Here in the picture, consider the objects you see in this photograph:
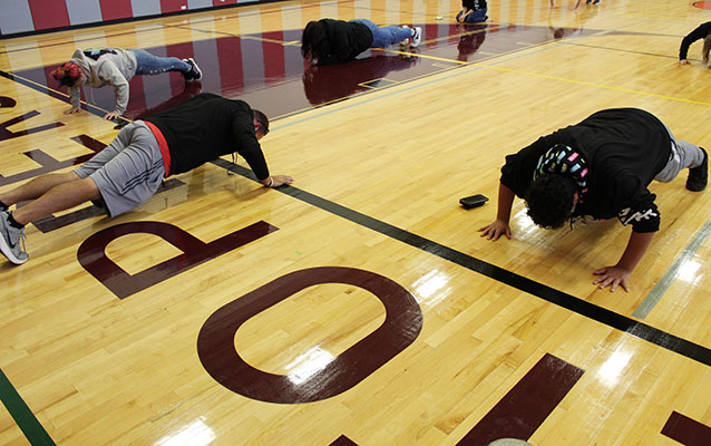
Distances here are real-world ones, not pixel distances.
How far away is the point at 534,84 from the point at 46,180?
16.3 ft

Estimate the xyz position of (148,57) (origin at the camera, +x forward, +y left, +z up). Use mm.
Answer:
(5984, 2183, 1747)

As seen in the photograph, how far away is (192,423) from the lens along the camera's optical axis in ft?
6.79

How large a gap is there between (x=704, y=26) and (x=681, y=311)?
5.61m

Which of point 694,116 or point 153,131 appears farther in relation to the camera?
point 694,116

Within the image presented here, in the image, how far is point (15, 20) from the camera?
939 centimetres

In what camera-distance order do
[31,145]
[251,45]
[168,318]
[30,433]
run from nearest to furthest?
1. [30,433]
2. [168,318]
3. [31,145]
4. [251,45]

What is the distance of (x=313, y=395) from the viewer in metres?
2.20

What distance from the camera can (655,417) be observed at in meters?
2.08

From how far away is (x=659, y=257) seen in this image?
3.08 m

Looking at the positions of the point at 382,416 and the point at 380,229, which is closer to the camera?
the point at 382,416

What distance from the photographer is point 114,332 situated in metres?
2.54

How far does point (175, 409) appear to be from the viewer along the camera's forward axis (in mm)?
2127

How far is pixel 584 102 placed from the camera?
5613mm

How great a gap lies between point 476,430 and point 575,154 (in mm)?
1296

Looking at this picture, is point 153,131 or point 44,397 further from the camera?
point 153,131

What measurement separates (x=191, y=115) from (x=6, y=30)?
7767 mm

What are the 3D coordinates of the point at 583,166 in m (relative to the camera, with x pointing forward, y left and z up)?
(2.53, -1.02, 0.25)

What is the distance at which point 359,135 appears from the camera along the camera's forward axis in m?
4.82

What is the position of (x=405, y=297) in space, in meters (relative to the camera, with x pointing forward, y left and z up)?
(2.76, -0.24, -0.36)

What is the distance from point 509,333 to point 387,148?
2.32m

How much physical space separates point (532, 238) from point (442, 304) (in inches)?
35.1

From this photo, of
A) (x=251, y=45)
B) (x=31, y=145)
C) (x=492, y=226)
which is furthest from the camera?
(x=251, y=45)
